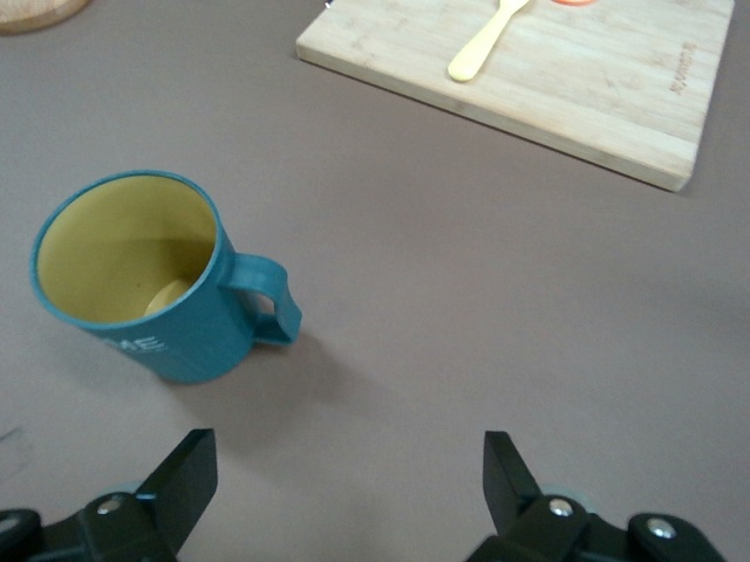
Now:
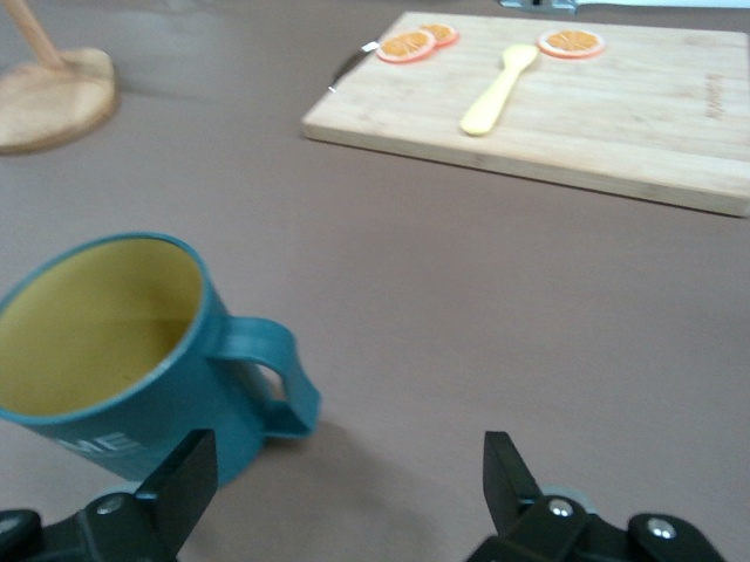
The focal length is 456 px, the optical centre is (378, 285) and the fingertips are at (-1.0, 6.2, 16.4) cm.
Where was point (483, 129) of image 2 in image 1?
[467, 75]
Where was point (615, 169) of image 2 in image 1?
[577, 133]
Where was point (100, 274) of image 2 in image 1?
[119, 202]
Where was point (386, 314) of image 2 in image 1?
[361, 247]
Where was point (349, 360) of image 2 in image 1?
[326, 284]
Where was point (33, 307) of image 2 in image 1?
[67, 228]
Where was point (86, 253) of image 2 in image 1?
[108, 185]
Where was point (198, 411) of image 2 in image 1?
[209, 323]
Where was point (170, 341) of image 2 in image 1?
[176, 257]
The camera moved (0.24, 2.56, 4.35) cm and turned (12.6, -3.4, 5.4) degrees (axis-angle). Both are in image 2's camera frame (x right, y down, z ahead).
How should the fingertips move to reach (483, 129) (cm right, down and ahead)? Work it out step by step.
Same point in image 1: (467, 75)
Lens distortion: small
Corrected for the turn = (467, 75) rotated by (-12.6, 3.4, -5.4) degrees = (473, 177)
Disparity in y = 177 - 129 = 48 px
Pixels from centre = 177 - 285 = -108 px
Depth = (focal length * move down - pixels from centre * move ahead) / disparity = (456 * 2.56 - (-108) * 4.35) / 48 = (1167.36 - (-469.8)) / 48 = 1637.16 / 48 = 34.1 cm
Right of the camera = (x - centre x) * depth / focal length = (483 - 378) * 34.1 / 456 = 7.9 cm
Down from the camera = (y - centre y) * depth / focal length = (129 - 285) * 34.1 / 456 = -11.7 cm
Offset = (right, down, depth) - fingertips = (7.9, -11.7, 34.1) - (-1.0, 6.2, 16.4) = (8.9, -17.9, 17.7) cm
Between the fingers? no
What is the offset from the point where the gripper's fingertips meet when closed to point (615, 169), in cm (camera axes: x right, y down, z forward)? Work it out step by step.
Same point in image 1: (577, 133)
Lens distortion: small
Corrected for the turn = (577, 133) rotated by (-12.6, 3.4, -5.4) degrees = (588, 217)
Disparity in y = 217 - 169 = 48 px
Pixels from centre = 217 - 285 = -68 px
Depth = (focal length * move down - pixels from centre * move ahead) / disparity = (456 * 2.56 - (-68) * 4.35) / 48 = (1167.36 - (-295.8)) / 48 = 1463.16 / 48 = 30.5 cm
Right of the camera ≈ 16.0 cm
Down from the camera ≈ -7.9 cm
Offset = (right, down, depth) - fingertips = (16.0, -7.9, 30.5) - (-1.0, 6.2, 16.4) = (17.0, -14.1, 14.1) cm
Between the fingers? no
